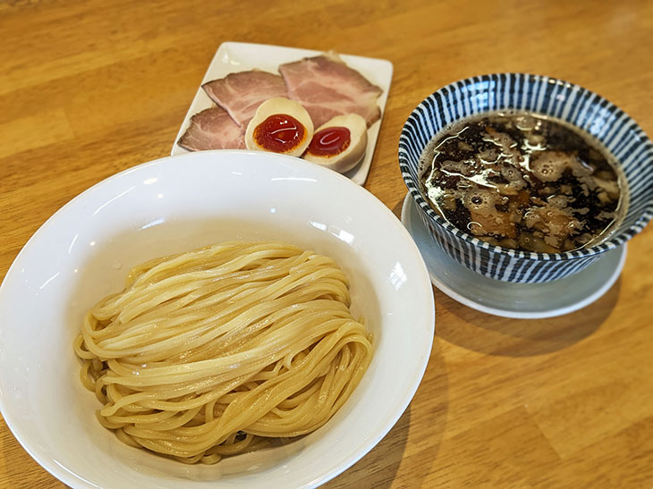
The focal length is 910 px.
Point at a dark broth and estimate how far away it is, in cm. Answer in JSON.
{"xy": [522, 181], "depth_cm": 58.7}
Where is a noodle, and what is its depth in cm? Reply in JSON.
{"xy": [222, 349], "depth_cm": 52.1}
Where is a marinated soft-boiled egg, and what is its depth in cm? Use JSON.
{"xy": [280, 128], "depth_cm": 63.2}
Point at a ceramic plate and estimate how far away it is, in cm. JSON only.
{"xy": [509, 291], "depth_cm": 58.8}
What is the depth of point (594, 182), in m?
0.588
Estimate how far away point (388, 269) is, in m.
0.532
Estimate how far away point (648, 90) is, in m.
0.722
